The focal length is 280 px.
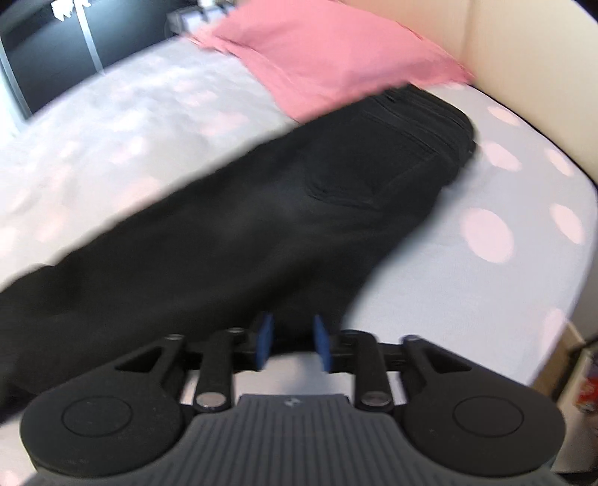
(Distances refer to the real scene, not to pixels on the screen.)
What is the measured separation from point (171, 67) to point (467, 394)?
0.981 m

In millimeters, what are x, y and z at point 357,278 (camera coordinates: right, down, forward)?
(47, 20, 207)

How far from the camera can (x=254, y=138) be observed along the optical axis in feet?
1.219

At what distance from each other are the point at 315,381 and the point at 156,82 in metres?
0.815

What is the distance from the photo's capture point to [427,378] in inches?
2.39

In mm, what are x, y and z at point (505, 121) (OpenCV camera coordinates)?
(421, -259, 394)

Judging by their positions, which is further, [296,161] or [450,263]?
[296,161]

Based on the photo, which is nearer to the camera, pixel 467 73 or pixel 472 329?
pixel 472 329

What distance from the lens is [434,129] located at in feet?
0.883

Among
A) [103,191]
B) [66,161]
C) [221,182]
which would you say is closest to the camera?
[221,182]

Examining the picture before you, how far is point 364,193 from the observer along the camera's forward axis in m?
0.254

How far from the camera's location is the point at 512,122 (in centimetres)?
39.6

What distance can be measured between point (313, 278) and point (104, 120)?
0.658 meters

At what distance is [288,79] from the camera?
0.462 metres

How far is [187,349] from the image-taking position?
0.085 m

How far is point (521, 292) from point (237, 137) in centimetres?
40.9

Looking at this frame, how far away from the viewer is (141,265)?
23.5cm

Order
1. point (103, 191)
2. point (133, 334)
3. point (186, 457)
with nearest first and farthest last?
point (186, 457) < point (133, 334) < point (103, 191)

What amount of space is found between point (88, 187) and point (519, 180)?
25.85 inches

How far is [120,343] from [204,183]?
182 mm

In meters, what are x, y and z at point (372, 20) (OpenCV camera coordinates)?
(0.172, -0.514, 0.444)

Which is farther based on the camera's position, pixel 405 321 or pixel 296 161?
pixel 296 161

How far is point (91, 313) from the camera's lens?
20.3 centimetres
